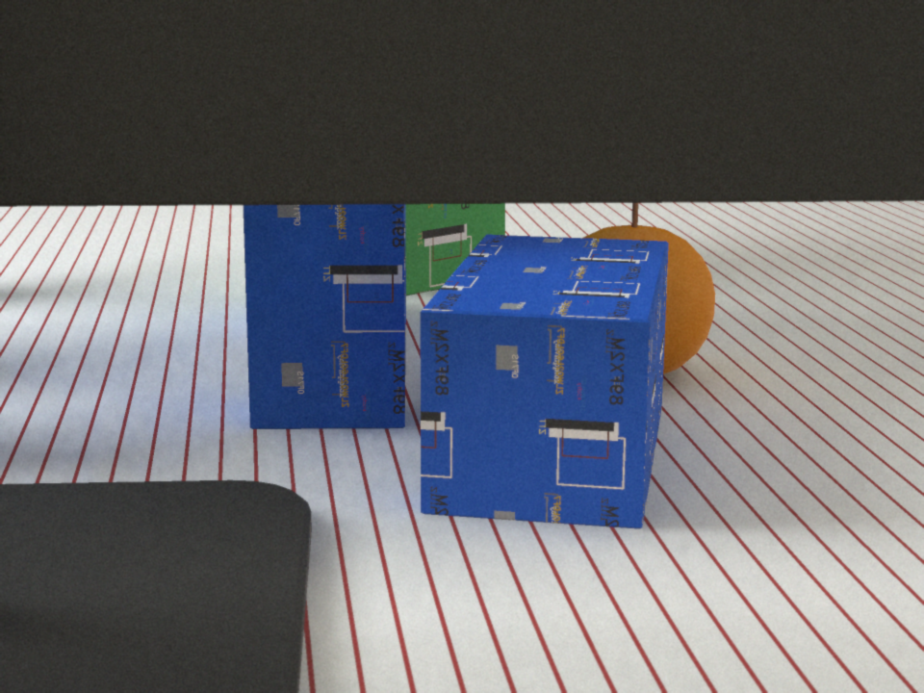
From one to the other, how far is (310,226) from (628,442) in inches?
5.88

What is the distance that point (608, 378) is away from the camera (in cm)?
45.7

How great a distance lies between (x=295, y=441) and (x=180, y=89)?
20.9 cm

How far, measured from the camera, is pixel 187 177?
1.207 ft

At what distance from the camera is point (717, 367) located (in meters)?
0.645

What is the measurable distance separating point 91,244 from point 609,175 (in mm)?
575

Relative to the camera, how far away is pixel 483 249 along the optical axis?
550 mm

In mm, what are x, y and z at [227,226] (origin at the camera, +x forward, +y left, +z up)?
(950, 145, 74)

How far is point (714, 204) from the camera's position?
3.403 ft

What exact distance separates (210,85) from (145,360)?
1.002 feet

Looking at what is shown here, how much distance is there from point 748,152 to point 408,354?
1.004ft

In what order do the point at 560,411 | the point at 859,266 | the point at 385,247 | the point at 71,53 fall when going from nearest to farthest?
the point at 71,53, the point at 560,411, the point at 385,247, the point at 859,266

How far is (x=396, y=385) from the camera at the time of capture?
1.830 feet

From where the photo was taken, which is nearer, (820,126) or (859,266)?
(820,126)

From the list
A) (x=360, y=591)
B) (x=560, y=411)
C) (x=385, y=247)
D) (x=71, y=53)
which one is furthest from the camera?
(x=385, y=247)

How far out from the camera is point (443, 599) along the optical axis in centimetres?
41.8

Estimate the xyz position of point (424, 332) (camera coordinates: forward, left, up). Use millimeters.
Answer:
(464, 11, 4)

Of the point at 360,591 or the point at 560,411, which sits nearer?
the point at 360,591

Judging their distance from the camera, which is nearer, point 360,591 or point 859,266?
point 360,591

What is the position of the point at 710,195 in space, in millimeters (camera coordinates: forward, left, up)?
(377, -61, 37)

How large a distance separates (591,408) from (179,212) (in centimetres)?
59.1

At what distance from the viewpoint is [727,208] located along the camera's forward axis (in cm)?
102.3

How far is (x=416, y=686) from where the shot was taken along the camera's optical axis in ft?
1.213
